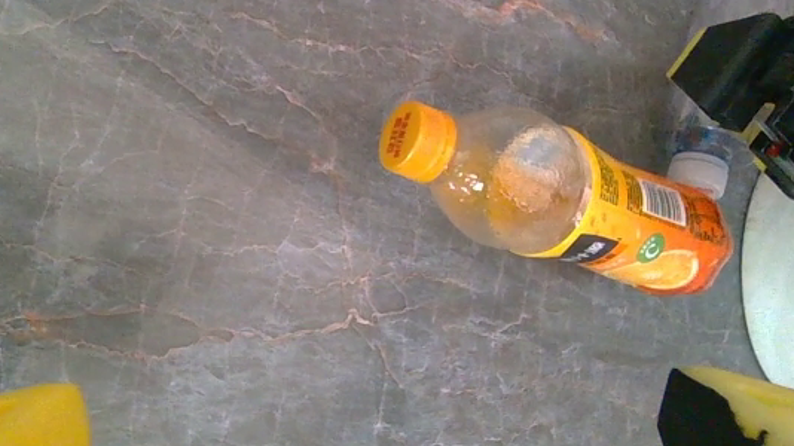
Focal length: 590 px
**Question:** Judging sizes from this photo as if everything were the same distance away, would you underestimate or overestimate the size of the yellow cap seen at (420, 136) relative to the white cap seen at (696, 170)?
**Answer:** Overestimate

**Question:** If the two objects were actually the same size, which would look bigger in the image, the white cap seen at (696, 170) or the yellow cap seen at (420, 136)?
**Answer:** The yellow cap

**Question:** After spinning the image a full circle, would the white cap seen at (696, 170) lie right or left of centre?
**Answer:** Right

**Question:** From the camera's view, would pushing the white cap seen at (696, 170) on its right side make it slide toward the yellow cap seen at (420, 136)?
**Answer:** Yes

